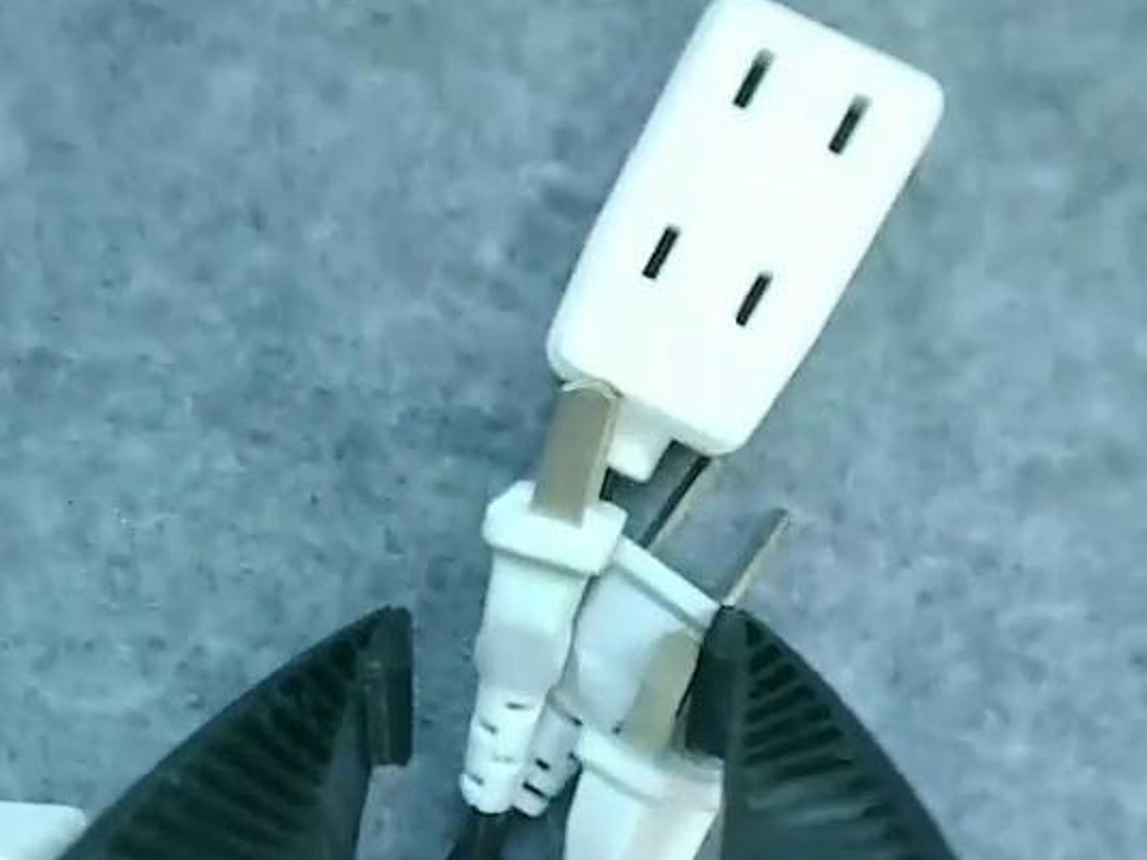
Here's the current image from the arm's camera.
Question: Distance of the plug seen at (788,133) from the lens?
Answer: 4 in

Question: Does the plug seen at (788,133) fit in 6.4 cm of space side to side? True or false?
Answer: true

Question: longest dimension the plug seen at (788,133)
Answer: 2 in

